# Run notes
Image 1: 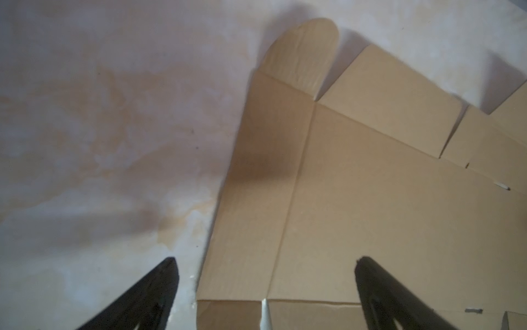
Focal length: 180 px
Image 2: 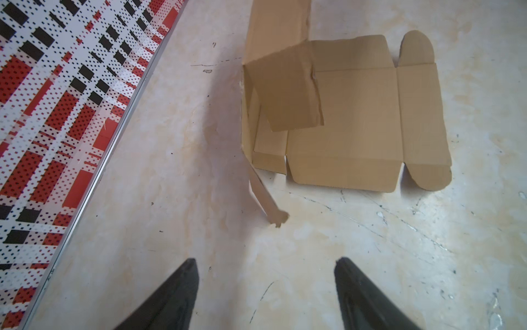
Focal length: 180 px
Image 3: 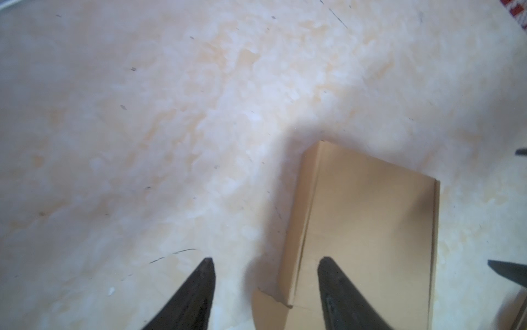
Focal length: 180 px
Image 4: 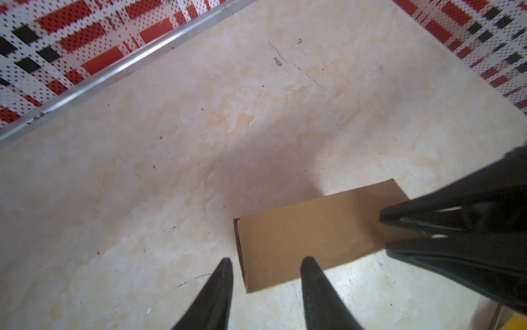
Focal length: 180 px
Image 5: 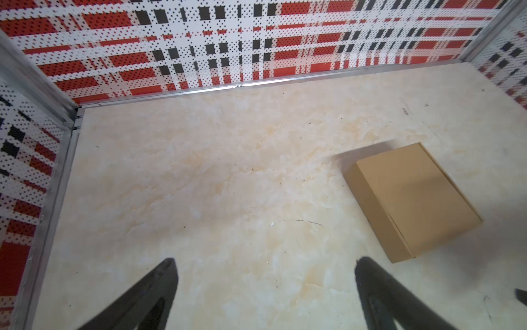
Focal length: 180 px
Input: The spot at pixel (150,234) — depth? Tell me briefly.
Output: The camera is 28.9 cm from the spot at pixel (150,234).
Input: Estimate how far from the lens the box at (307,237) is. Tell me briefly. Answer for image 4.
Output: That's 14.0 cm.
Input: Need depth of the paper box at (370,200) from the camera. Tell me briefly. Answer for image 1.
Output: 16.6 cm, roughly.
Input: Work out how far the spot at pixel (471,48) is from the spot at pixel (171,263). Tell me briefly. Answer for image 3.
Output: The distance is about 57.8 cm.
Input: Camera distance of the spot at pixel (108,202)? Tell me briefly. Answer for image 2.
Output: It's 31.5 cm away.
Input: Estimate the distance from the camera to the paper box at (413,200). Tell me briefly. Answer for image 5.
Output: Estimated at 30.0 cm.
